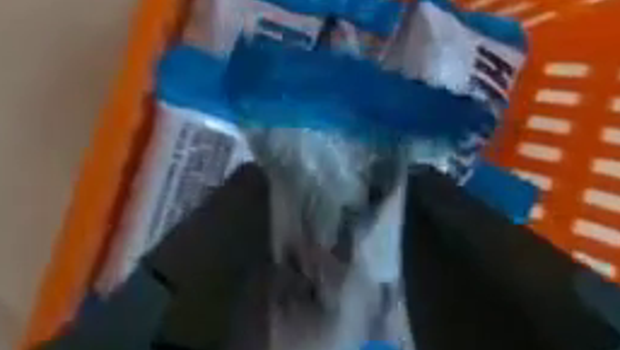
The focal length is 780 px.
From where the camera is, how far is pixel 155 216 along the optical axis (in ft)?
0.523

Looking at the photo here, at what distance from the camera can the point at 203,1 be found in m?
0.166

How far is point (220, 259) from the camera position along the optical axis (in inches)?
3.06

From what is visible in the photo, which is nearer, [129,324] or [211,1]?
[129,324]

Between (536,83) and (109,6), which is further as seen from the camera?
(536,83)

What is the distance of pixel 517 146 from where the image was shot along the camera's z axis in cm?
19.6

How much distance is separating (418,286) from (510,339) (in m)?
0.024

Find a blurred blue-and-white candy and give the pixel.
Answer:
(319, 167)

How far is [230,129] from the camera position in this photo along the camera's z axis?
16.2 cm

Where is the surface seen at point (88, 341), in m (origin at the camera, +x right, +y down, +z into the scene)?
(-0.017, 0.013, 0.062)

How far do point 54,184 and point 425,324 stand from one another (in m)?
0.108

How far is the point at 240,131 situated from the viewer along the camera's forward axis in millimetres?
160

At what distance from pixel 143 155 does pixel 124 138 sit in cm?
3.6

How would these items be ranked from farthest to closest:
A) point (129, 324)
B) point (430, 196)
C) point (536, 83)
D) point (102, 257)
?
point (536, 83) > point (102, 257) > point (430, 196) > point (129, 324)

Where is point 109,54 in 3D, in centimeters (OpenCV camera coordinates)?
(-4.6, -2.8, 17.7)

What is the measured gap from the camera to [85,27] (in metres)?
0.174

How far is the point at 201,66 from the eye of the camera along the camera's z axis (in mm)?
160
